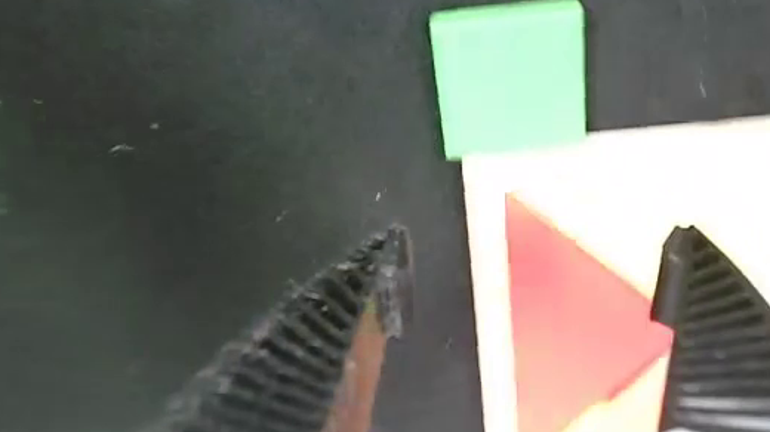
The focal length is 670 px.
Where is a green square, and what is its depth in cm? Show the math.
Location: (508, 76)
Endpoints: (435, 86), (585, 69)
Size in pixels = sqrt((585 - 435)^2 + (86 - 69)^2) = 151 px
Real size ≈ 3.8 cm
Depth = focal length * real size / size in pixels = 670 * 3.8 / 151 = 16.9 cm
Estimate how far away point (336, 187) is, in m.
0.192
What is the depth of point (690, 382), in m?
0.092
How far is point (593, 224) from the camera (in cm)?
19.6
